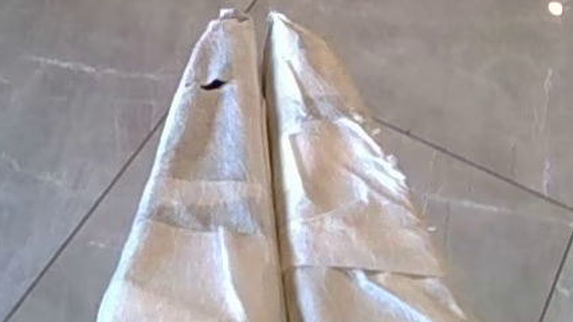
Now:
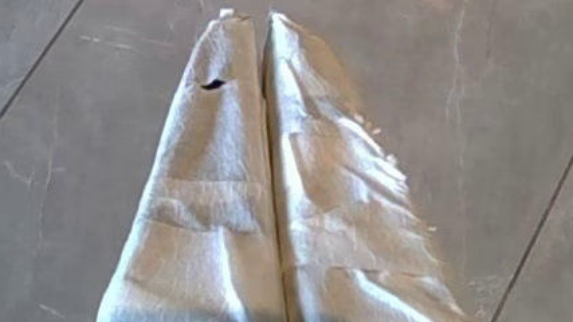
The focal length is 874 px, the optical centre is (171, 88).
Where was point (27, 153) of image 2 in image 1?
out of view
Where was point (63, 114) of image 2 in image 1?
[71, 308]
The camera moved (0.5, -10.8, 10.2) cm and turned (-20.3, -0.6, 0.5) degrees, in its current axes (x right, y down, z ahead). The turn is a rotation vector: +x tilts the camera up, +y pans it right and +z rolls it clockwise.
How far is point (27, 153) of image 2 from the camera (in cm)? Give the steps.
Match in image 1: out of view, so can't triangulate
Depth by eye ≈ 70.1 cm
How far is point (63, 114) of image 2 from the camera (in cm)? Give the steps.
Match in image 1: (71, 308)
Lens distortion: small
Without the rotation = (71, 308) rotated by (20.3, 0.6, -0.5) degrees = (83, -6)
Parallax in y = -6 - 114 = -120 px
Pixels from centre = -6 - 88 = -94 px
Depth = (focal length · move down - pixels from centre · move ahead) / parallax = (874 · (-10.8) - (-94) · 10.2) / (-120) = (-9439.2 - (-958.8)) / (-120) = -8480.4 / (-120) = 70.7 cm
